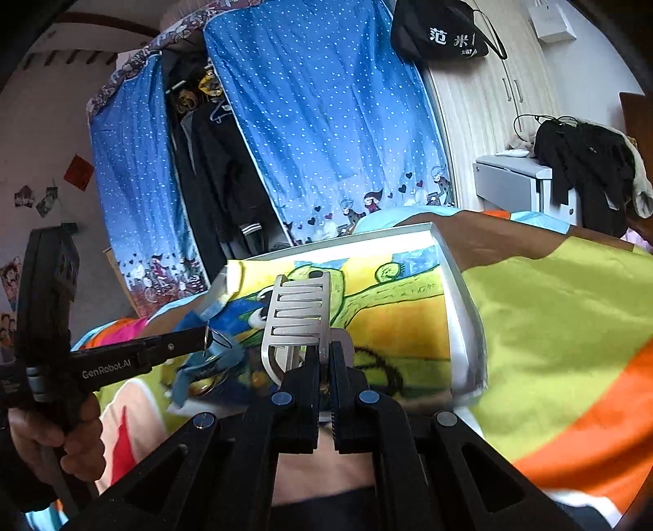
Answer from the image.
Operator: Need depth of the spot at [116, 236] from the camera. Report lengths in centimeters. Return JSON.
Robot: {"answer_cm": 100.9}
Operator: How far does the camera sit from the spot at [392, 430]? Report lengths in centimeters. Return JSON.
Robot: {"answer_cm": 6.0}
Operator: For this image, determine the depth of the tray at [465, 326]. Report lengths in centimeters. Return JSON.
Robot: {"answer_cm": 20.5}
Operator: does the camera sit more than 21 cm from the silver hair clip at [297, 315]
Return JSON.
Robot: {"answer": false}
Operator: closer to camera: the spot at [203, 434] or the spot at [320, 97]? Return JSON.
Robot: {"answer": "spot at [203, 434]"}
